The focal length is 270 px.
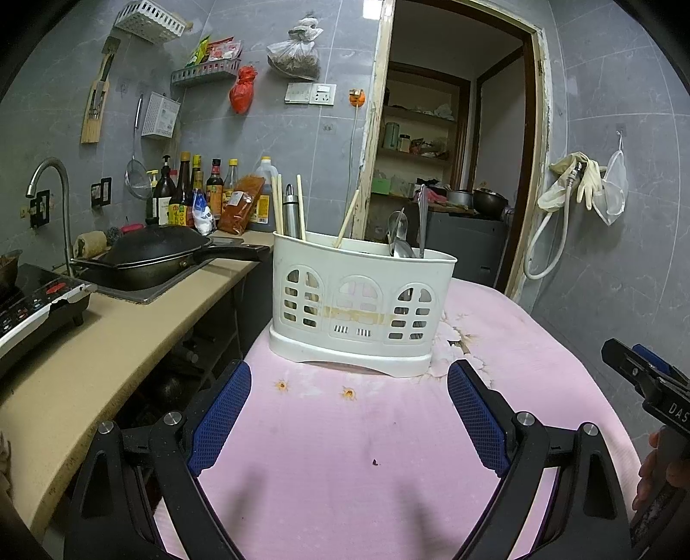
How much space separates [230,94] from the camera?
2.183 feet

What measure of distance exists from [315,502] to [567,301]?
1082 mm

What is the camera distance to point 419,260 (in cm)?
22.7

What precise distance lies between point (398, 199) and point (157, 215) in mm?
1833

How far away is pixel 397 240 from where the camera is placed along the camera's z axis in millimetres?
273

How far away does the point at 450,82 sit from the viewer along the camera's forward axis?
5.260 ft

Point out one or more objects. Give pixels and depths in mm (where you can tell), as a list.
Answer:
- white caddy (358, 310): 246 mm
- counter (86, 344)
- pink table (388, 451): 177 mm

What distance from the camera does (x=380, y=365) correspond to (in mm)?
264

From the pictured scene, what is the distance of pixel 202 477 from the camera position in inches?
4.97

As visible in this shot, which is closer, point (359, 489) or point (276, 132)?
point (359, 489)

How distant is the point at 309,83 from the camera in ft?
2.318

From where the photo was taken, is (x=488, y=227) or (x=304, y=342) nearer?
(x=304, y=342)

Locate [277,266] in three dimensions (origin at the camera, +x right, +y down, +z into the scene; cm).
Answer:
(-6.9, -2.4, 25.7)

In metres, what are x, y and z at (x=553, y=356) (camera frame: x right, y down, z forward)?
(0.329, 0.104, 0.318)

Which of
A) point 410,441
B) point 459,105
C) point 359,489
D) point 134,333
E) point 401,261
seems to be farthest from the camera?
point 459,105

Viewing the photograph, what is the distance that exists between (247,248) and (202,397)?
0.372 metres

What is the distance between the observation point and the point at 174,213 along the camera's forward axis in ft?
2.209

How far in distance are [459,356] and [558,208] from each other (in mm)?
873
